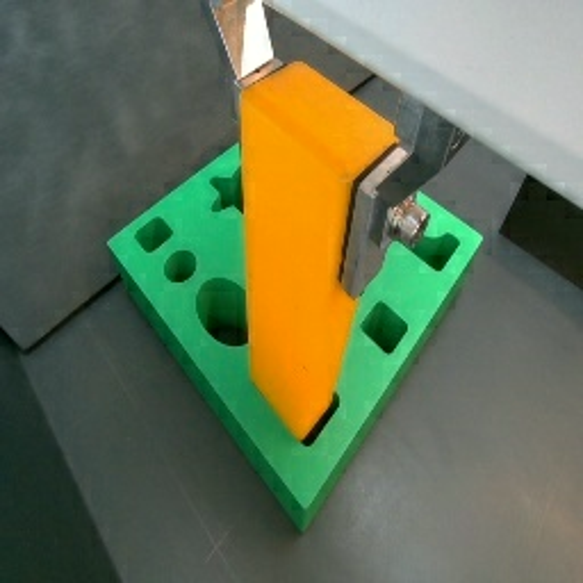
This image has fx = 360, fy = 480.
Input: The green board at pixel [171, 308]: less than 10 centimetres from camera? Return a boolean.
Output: false
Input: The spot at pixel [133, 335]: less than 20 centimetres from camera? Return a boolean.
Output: false
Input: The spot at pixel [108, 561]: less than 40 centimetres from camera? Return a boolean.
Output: true
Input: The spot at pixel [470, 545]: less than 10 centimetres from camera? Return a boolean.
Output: false
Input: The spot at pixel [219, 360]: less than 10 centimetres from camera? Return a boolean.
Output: false
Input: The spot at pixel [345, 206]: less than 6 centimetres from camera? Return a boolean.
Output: false
